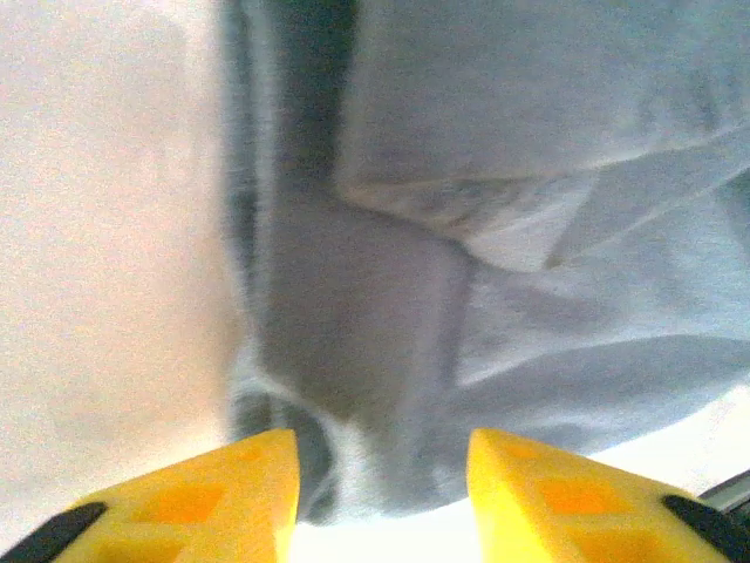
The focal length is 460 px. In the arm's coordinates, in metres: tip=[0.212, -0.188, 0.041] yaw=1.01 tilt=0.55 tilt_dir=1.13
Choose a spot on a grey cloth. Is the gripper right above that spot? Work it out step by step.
Grey cloth: at (488, 198)
Going straight down, the gripper lands at: (331, 392)
Gap right in the image: about 0.039 m
Gap up in the image: about 0.045 m
Image right, in the arm's axes = (cos(yaw), sin(yaw)) = (cos(1.01), sin(1.01)) = (0.532, 0.847)
Image up, in the arm's axes = (-sin(yaw), cos(yaw)) = (-0.847, 0.532)
Move = gap right * image right + gap up * image up = 0.039 * (0.532, 0.847) + 0.045 * (-0.847, 0.532) = (-0.017, 0.057) m
New position = tip + move = (0.212, -0.188) + (-0.017, 0.057) = (0.195, -0.131) m
Length of the move = sqrt((-0.017)^2 + 0.057^2) = 0.059 m
Lined up (within 0.02 m)? 0.059 >= 0.02, so no
